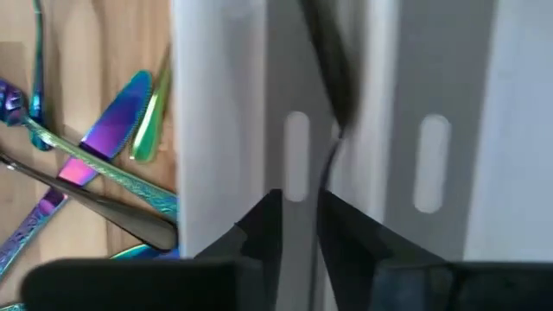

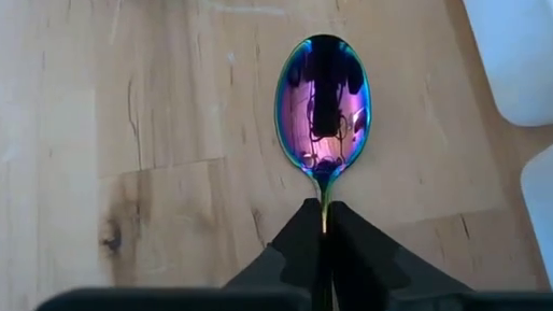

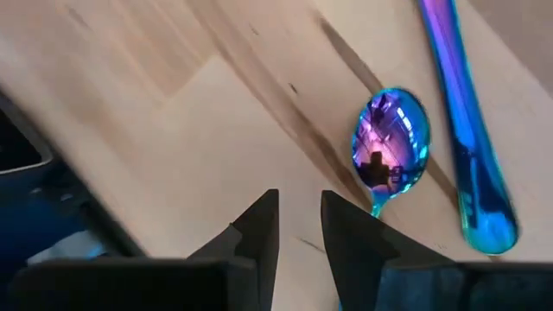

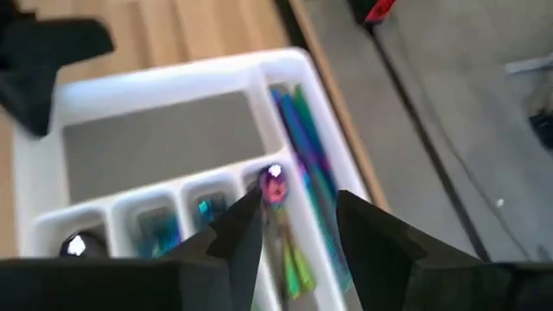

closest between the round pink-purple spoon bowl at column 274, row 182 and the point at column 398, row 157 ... the round pink-purple spoon bowl at column 274, row 182
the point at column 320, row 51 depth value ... 404 mm
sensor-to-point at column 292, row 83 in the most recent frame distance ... 354 mm
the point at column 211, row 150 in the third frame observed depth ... 131 mm
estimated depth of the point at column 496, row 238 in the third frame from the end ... 102 mm
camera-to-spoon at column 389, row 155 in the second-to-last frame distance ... 111 mm
